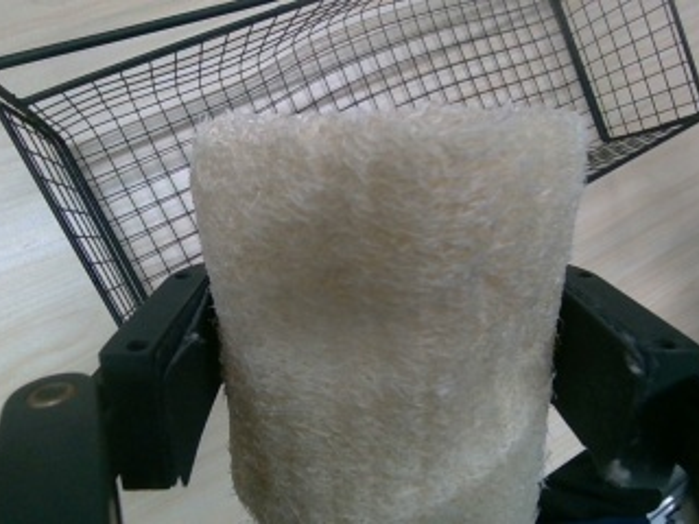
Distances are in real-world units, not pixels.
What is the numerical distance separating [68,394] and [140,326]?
0.014 m

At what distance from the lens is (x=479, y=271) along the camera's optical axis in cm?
6.7

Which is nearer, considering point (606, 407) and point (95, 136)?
point (606, 407)

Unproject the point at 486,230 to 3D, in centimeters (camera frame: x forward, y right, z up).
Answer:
(6.5, 1.8, 0.4)

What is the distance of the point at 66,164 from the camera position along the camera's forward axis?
25.5 centimetres

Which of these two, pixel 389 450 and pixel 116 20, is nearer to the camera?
pixel 389 450

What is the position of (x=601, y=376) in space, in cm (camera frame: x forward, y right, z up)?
(7.5, 3.9, -1.8)

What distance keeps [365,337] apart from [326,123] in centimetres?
3.0

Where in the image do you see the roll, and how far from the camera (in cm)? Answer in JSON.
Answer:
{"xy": [387, 317], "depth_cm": 6.8}

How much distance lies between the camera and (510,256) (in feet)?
0.223

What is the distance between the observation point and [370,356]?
0.070m

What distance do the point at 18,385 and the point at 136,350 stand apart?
0.807ft

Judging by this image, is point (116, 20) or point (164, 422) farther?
point (116, 20)

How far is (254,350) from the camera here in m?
0.074

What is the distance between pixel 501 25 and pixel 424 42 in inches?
2.63

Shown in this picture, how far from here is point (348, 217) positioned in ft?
0.208

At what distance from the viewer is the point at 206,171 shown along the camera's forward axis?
68 mm

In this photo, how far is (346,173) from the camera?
6.1 cm
